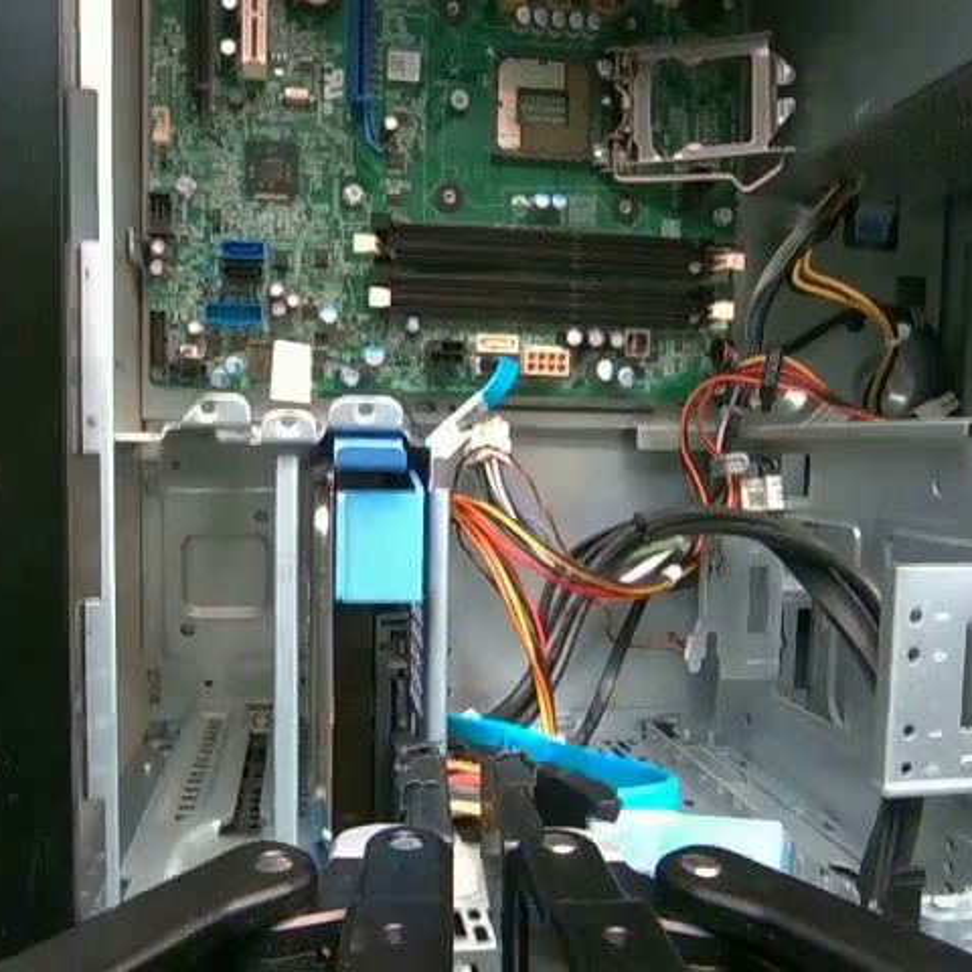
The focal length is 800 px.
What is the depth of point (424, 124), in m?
0.325
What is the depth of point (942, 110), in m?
0.265
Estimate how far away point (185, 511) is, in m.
0.338
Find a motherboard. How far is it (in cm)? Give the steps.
Pixel: (387, 207)
Edges: (146, 201), (736, 201)
Size in the image = 736 - 146 = 590 px
Actual size ≈ 24.4 cm
Distance from the camera = focal length · actual size / size in the image = 800 · 24.4 / 590 = 33.1 cm
